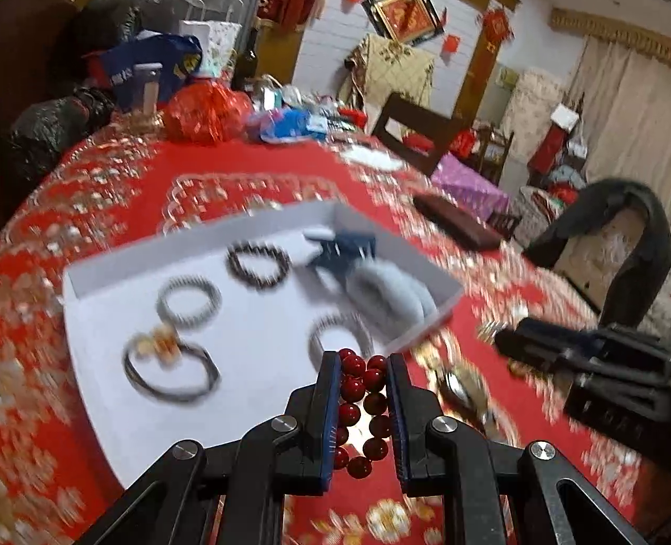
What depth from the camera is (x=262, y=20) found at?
201.4cm

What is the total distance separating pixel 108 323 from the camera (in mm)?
223

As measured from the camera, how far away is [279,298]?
294mm

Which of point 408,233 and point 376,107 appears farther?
point 376,107

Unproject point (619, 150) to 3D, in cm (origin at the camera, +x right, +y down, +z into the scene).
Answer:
(278.6, -127.9, 212.6)

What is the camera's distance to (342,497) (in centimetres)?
16.4

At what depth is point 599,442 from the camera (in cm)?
21.3

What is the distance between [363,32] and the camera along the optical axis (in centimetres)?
234.1

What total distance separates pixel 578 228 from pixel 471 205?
1105 mm

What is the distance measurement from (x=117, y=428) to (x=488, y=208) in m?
2.50

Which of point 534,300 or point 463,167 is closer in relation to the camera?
point 534,300

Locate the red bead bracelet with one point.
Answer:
(364,406)

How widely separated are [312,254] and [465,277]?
203 millimetres

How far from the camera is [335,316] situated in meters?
0.28

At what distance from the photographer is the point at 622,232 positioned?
0.93m

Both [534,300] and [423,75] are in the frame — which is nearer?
[534,300]

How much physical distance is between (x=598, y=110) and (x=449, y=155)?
187.6 centimetres

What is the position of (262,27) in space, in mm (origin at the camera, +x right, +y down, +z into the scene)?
(-638, -2013, 2062)
